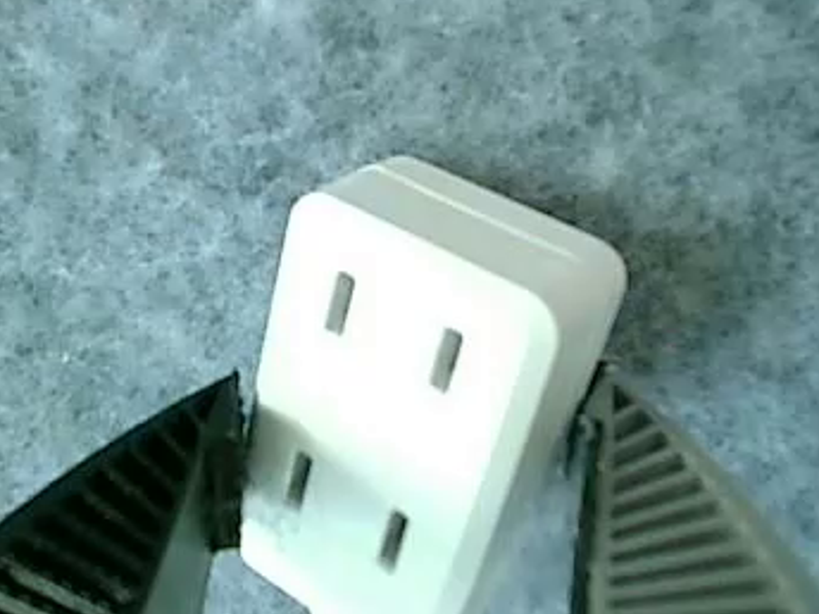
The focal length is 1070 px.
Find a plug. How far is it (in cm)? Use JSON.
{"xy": [439, 317], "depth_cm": 10.3}
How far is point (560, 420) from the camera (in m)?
0.113
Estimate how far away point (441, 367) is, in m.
0.106
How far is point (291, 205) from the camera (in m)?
0.123
